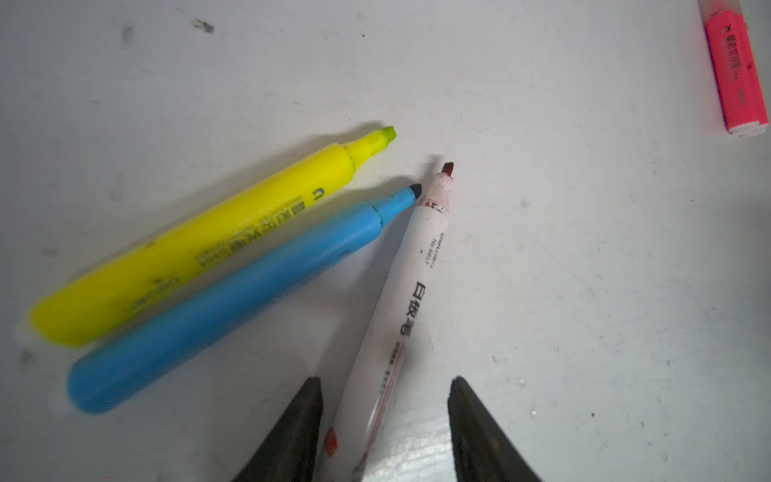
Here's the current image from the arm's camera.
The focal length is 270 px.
After a quarter turn clockwise of the image, which of the yellow pen at pixel (129, 283) or the white pen at pixel (349, 439) lies closer to the right edge?
A: the yellow pen
B: the white pen
A: the yellow pen
If the items were listed from top to bottom as they appear in the image, would the white pen at pixel (349, 439) come before the yellow pen at pixel (129, 283)?
A: no
B: yes
A: no
To widen the gap between the blue pen at pixel (113, 372) and the white pen at pixel (349, 439) by nudging only the white pen at pixel (349, 439), which side of the white pen at pixel (349, 439) do you touch, right or left, in the camera's view?
A: right
B: left
B: left
Should someone behind the camera, looking the same way, grab the yellow pen at pixel (129, 283) with their right or left hand if they want to reach across their body?
A: left
B: right
B: right
If I drag the white pen at pixel (349, 439) straight toward the blue pen at pixel (113, 372), which way does it move in the image, left or right?
A: right
B: left
B: left
